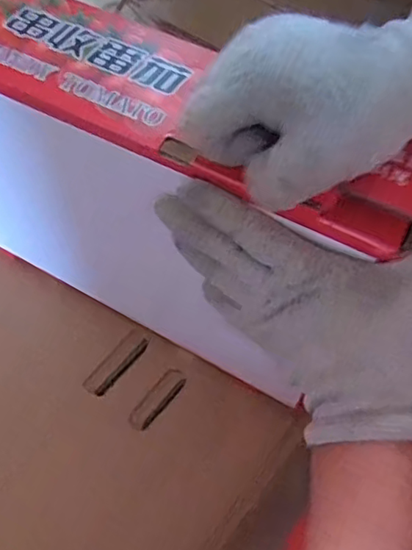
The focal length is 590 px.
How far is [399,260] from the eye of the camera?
0.900 ft

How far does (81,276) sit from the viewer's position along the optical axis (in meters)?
0.528

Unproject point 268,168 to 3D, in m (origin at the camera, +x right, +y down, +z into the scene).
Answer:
(0.026, -0.045, 0.242)

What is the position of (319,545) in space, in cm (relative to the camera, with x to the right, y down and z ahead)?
(4.6, 11.0, 25.7)

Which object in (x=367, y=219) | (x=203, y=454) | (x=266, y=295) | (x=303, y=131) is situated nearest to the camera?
(x=303, y=131)

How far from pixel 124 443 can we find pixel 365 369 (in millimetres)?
311

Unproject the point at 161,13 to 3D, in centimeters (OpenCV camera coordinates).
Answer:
(-8.1, -48.2, 103.7)

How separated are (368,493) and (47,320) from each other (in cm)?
37.1

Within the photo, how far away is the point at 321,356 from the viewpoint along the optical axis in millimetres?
279

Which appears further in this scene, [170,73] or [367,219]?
[170,73]

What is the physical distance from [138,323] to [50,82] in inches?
11.17

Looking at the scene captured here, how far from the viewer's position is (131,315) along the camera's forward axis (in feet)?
1.787

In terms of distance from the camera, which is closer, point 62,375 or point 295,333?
point 295,333

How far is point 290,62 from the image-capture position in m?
0.235

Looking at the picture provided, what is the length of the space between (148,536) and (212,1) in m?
0.906

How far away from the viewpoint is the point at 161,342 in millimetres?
547

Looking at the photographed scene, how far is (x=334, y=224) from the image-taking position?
10.98 inches

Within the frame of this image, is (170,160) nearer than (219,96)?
No

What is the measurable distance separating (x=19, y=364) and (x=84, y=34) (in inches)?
12.78

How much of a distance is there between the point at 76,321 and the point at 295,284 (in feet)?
1.031

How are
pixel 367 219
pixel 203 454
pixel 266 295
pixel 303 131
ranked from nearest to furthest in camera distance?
pixel 303 131 → pixel 367 219 → pixel 266 295 → pixel 203 454

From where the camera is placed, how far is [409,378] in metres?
0.264

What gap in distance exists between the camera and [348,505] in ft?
0.840
